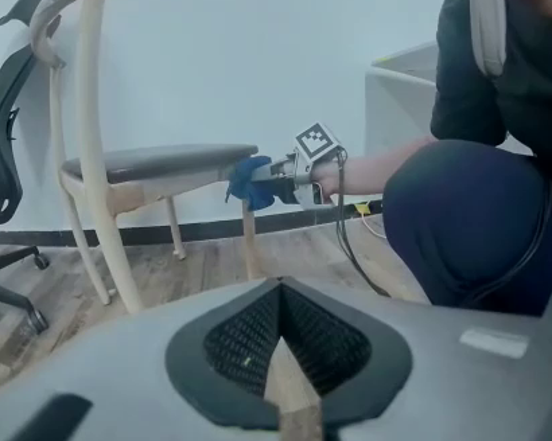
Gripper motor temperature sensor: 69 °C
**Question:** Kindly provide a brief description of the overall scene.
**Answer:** The photo shows an indoor room with a pale wall and a wood-look floor, viewed from above a gripper. A person in dark clothing is crouching on the right and extending a handheld device with a blue item at its end towards a wooden chair. Part of a black wheeled chair is visible at the left edge.

**Question:** From the camera, how far is the point at (113, 144)?
**Answer:** The point at (113, 144) appears at a camera distance of 25.3 in.

**Question:** Quick check: how far is the point at (113, 144) from the cloth near (251, 187)?
**Answer:** From the point at (113, 144) to the cloth near (251, 187) it is 26.4 in.

**Question:** what depth is the cloth near (251, 187) at
**Answer:** The cloth near (251, 187) appears at a camera distance of 16.5 in.

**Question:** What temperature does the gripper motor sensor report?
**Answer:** 69 °C

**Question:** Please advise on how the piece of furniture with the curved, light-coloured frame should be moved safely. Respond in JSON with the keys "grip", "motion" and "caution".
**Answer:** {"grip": "Hold the frame firmly rather than the padded seat", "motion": "Lift or slide it slowly while keeping it upright", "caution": "Keep the legs clear of nearby cables and people"}

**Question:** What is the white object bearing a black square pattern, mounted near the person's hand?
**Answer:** A fiducial marker

**Question:** what is distance of the leg near (249, 241) to the camera
**Answer:** The leg near (249, 241) is at a depth of 22.8 in.

